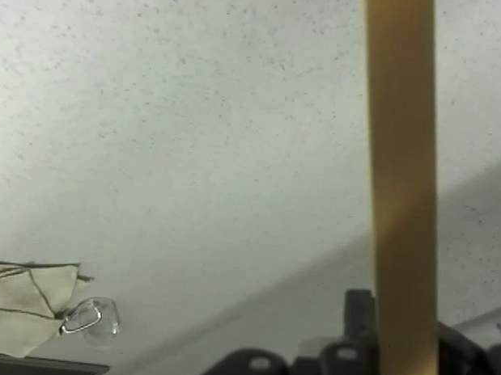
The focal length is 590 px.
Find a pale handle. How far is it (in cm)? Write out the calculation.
Pixel: (403, 122)
Edges: (371, 210), (436, 210)
Span in the image = 436 - 371 = 65 px
Actual span ≈ 1.2 cm
Depth = focal length × actual span / span in the image = 590 × 1.2 / 65 = 10.9 cm
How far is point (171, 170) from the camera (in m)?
0.42
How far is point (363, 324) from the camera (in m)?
0.14
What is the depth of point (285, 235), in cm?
53.2
